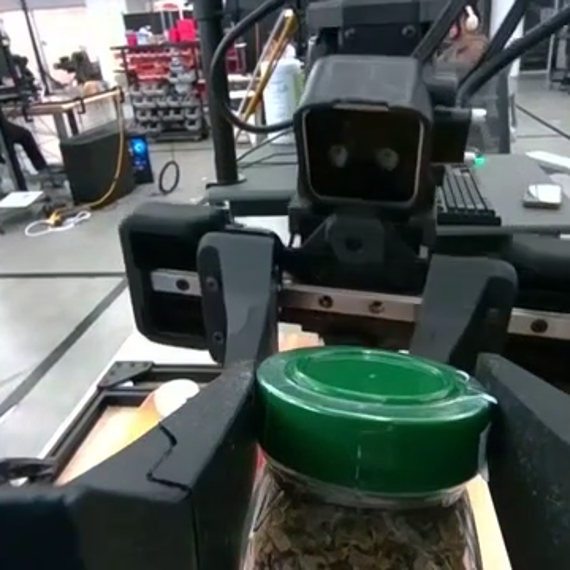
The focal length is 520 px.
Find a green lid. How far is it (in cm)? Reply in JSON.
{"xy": [376, 425], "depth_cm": 7.9}
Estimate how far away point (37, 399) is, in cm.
222.4
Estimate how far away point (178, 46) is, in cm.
543.1
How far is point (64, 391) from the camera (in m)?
2.269
